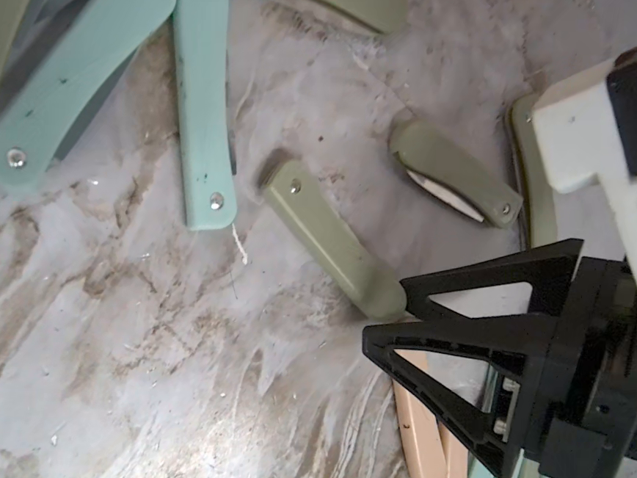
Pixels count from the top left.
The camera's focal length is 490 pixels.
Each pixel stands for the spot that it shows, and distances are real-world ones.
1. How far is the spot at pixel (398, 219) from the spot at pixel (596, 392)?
The spot at pixel (596, 392) lies at a distance from the spot at pixel (398, 219) of about 12.5 centimeters.
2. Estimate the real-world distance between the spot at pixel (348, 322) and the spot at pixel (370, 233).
The spot at pixel (348, 322) and the spot at pixel (370, 233) sit about 4.4 centimeters from each other.
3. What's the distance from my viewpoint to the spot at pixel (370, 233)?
Along the camera's viewing axis, the spot at pixel (370, 233) is 26.7 centimeters out.
